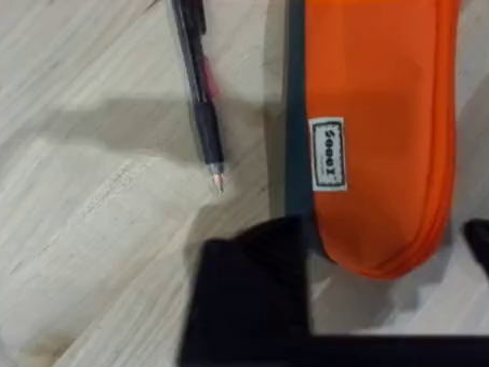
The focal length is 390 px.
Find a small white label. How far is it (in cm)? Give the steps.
Location: (329, 178)
Edges: (326, 117), (330, 190)
Size in pixels = √((330 - 326)² + (190 - 117)²) = 73 px
Real size ≈ 3.7 cm
Depth = focal length · real size / size in pixels = 390 · 3.7 / 73 = 19.8 cm
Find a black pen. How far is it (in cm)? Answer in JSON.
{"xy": [189, 15], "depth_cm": 21.5}
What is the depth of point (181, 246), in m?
0.227
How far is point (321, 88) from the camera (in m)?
0.199
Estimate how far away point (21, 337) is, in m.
0.207
